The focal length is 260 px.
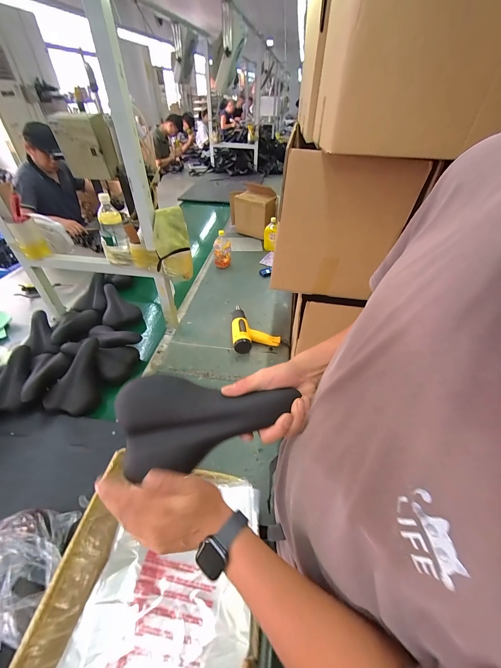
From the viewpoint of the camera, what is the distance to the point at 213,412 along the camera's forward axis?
358mm

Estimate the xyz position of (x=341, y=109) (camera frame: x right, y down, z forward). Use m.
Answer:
(0.148, -0.363, 0.424)

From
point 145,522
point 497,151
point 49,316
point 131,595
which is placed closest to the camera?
point 497,151

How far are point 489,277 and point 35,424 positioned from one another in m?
1.04

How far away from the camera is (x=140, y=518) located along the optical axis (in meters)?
0.33

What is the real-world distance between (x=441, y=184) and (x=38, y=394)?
1081mm

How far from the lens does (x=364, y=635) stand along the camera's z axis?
25.0 cm

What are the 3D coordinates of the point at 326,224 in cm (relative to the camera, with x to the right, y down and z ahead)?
(18.6, -26.8, 63.9)

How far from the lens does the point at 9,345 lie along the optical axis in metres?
1.05

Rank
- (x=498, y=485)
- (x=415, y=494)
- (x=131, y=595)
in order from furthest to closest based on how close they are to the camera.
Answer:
(x=131, y=595) > (x=415, y=494) > (x=498, y=485)

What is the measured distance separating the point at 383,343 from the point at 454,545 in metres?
0.14

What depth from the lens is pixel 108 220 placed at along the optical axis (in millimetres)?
850

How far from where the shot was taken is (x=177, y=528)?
0.33 metres

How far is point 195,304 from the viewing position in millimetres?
1248

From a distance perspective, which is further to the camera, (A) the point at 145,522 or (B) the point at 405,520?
(A) the point at 145,522

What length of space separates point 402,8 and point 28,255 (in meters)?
1.22

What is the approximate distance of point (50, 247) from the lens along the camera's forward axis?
1.46 meters

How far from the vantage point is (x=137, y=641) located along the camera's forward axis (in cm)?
45.3

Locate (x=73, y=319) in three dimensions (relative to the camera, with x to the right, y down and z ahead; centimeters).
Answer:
(-75.4, -6.4, 111.7)

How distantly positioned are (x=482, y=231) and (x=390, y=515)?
21.4 centimetres

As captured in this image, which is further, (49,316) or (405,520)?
(49,316)

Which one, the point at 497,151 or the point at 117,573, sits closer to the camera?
the point at 497,151

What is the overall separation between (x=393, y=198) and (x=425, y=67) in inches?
8.96
